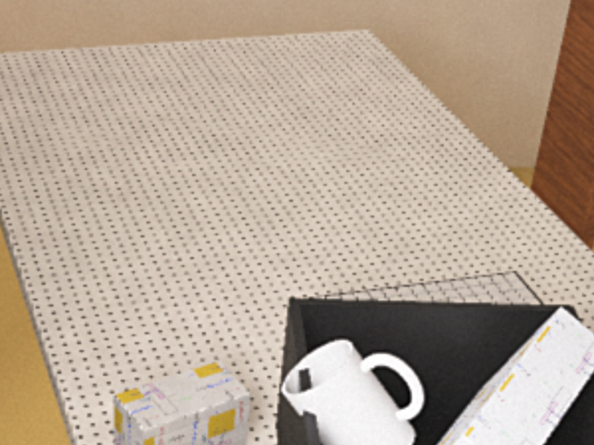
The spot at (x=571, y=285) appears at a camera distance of 1.68 m.
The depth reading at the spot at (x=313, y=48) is 2.28 m.
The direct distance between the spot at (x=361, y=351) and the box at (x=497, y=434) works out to 0.27 m.
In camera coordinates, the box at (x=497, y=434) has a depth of 1.08 m.
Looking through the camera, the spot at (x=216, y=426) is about 1.30 m away.
